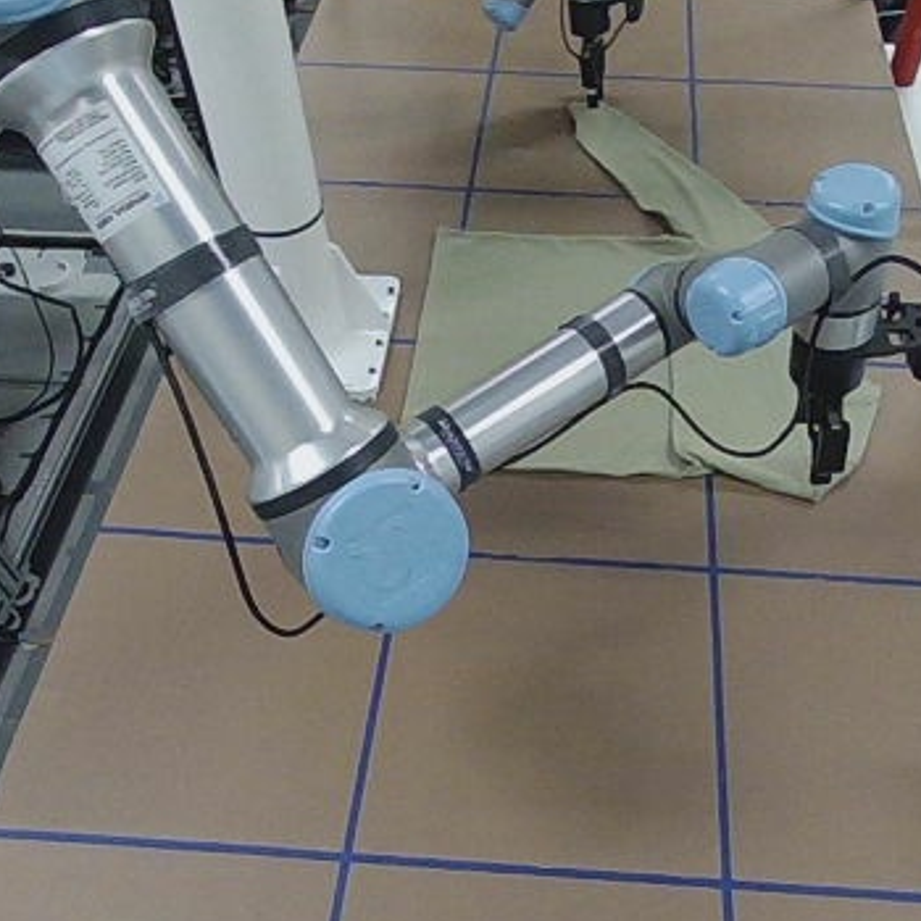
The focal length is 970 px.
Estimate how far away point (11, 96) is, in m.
0.55
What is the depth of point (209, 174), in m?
0.61
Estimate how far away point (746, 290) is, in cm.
77.6
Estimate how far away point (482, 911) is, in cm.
99.2
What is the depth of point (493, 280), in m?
1.57
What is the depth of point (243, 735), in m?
1.11
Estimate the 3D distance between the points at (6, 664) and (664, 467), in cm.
160.5
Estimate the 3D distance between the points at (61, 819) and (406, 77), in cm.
158.2
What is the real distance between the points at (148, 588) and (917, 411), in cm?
108.2
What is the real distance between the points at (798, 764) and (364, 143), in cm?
138.9
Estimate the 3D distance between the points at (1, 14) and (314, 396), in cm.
25.8
